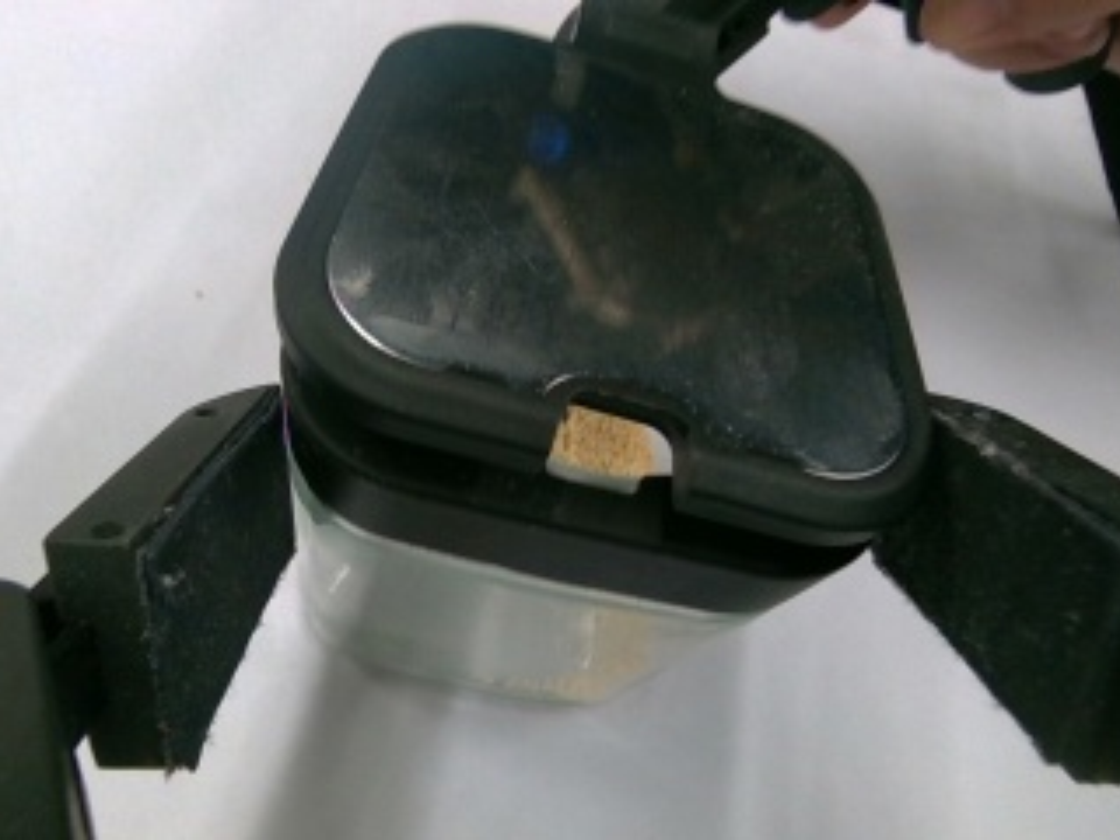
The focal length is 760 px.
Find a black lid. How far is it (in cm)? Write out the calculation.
Location: (582, 236)
Opposite edges: (310, 199), (910, 353)
Size in the image = sqrt((910 - 310)**2 + (353 - 199)**2) = 619 px
Real size ~ 6.9 cm
Distance from the camera = focal length * real size / size in the image = 760 * 6.9 / 619 = 8.5 cm
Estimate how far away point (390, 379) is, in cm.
7.3
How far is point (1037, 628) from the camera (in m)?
0.074
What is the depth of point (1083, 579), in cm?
6.9
